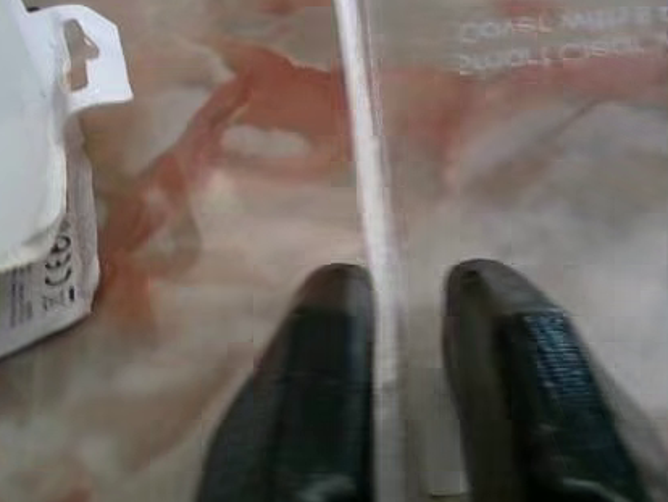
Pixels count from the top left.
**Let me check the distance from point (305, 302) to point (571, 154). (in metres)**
approximately 0.074 metres

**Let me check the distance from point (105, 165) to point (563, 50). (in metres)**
approximately 0.117 metres

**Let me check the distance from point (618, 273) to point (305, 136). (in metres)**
approximately 0.080 metres

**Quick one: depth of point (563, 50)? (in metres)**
approximately 0.141 metres

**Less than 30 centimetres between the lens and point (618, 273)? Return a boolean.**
true

